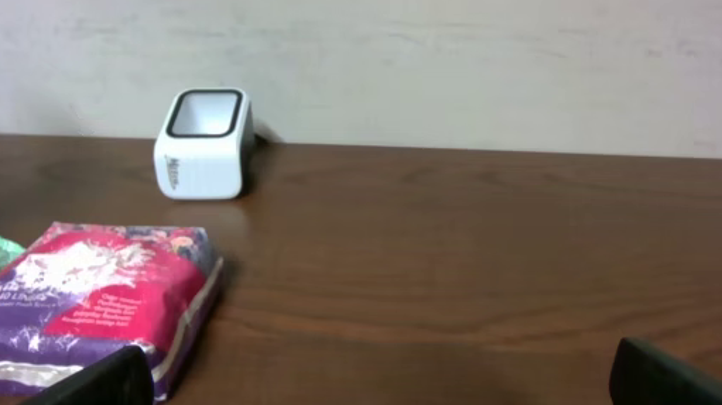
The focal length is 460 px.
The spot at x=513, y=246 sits 41 cm from the camera.
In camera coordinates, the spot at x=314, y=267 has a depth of 39 cm.
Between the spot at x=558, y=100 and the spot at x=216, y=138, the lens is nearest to the spot at x=216, y=138.
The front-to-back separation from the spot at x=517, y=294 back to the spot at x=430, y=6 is 17 cm.
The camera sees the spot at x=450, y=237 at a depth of 42 cm.
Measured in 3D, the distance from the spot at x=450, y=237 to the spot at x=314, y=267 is 13 cm.
